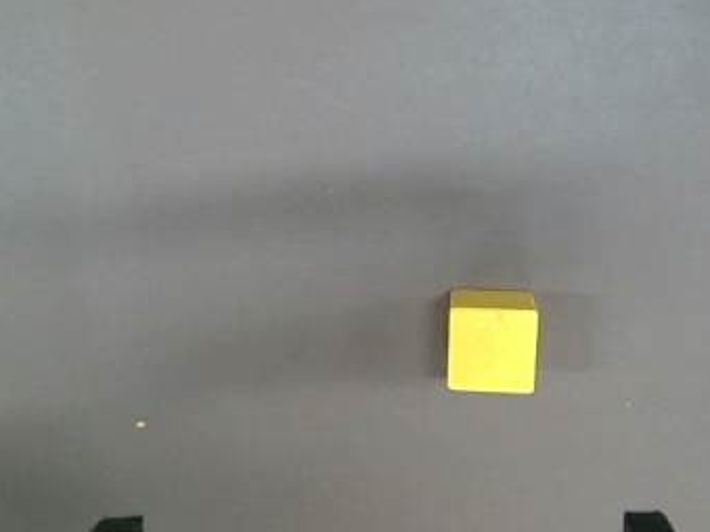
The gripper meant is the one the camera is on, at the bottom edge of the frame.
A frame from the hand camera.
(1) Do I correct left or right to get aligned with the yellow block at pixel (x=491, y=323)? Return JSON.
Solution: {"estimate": "right"}
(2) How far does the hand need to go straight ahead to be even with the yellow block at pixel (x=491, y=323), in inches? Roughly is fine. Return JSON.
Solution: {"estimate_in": 11}
